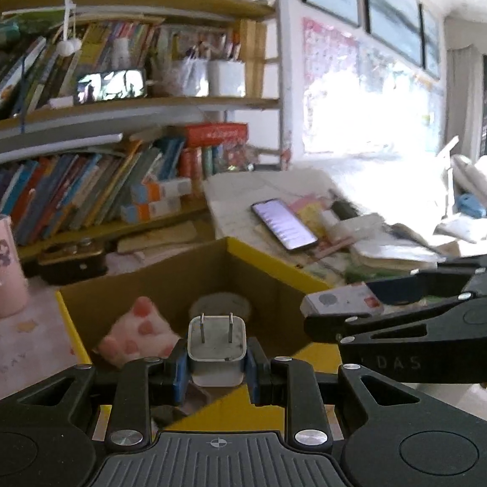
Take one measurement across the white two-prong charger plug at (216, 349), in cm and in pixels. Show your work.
Actual size ≈ 3.2 cm
Opposite edges: (216, 316), (216, 387)
Size in pixels = 387 − 316 = 71 px
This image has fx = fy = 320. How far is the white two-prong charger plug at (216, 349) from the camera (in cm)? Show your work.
Depth = focal length × actual size ÷ size in pixels = 320 × 3.2 ÷ 71 = 14.4 cm
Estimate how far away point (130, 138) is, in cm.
75.0
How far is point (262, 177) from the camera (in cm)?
74.0
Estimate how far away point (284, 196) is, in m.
0.696
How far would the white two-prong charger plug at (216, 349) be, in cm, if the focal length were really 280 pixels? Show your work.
Depth = focal length × actual size ÷ size in pixels = 280 × 3.2 ÷ 71 = 12.6 cm
